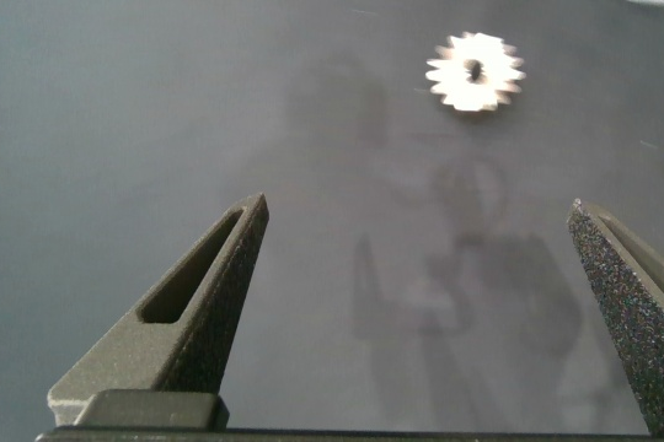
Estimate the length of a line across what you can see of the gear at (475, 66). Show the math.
Real size ≈ 4.3 cm
Edges: (468, 110), (482, 33)
Size in pixels = sqrt((482 - 468)^2 + (110 - 33)^2) = 78 px
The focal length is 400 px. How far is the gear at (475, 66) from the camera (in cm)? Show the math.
Distance = focal length * real size / size in pixels = 400 * 4.3 / 78 = 22.1 cm
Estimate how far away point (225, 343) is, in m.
0.093
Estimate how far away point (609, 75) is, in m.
0.226
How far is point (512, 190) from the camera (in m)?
0.232
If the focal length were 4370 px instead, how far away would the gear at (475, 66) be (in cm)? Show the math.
Distance = focal length * real size / size in pixels = 4370 * 4.3 / 78 = 240.9 cm
